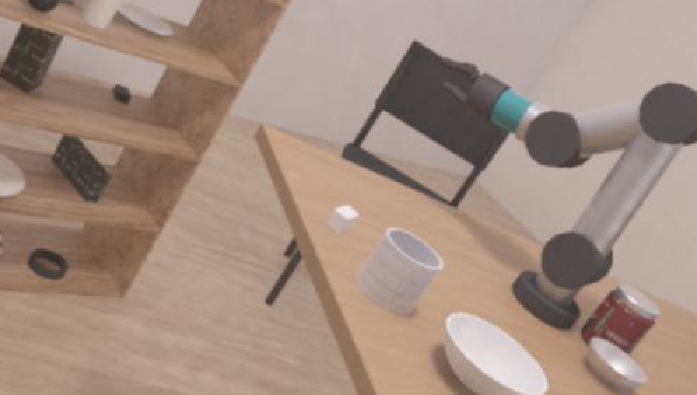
Question: Would the bowl at (617, 362) be farther from the viewpoint than the mug at (399, 272)? Write 1 for yes and 0 for no.
Answer: 1

Question: the spot at pixel (466, 343) further from lens than the jar at (622, 318)
Write 1 for yes and 0 for no.
Answer: 0

Question: Determine whether the spot at pixel (673, 126) is located at a distance greater than 3m from the camera. Write 1 for yes and 0 for no.
Answer: 0

